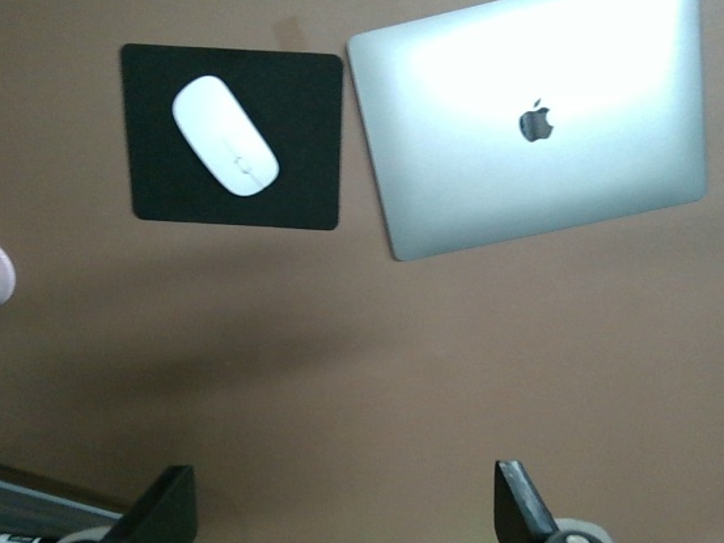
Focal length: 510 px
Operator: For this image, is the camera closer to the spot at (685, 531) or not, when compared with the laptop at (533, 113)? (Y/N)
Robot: N.
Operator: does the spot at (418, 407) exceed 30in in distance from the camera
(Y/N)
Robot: N.
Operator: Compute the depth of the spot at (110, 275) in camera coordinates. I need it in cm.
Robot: Approximately 53cm.
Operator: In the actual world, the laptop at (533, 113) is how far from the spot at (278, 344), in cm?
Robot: 34cm
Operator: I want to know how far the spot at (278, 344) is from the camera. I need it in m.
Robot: The camera is 0.54m from the spot at (278, 344).
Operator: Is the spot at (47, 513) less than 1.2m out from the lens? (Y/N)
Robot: Y.
